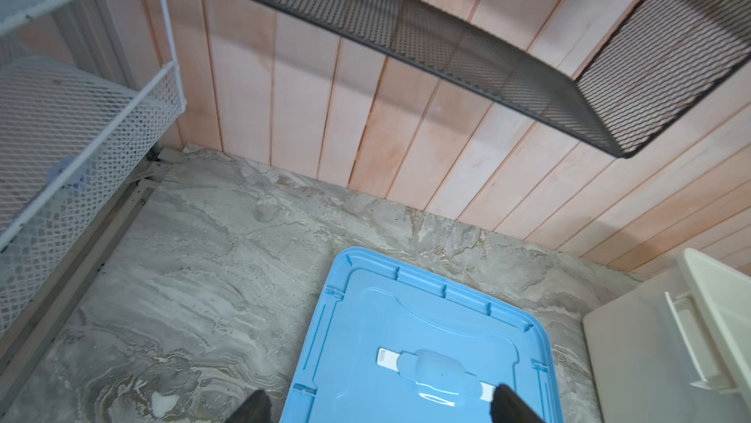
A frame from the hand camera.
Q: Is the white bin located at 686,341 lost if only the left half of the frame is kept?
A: yes
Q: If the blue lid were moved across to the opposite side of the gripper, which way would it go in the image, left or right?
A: left
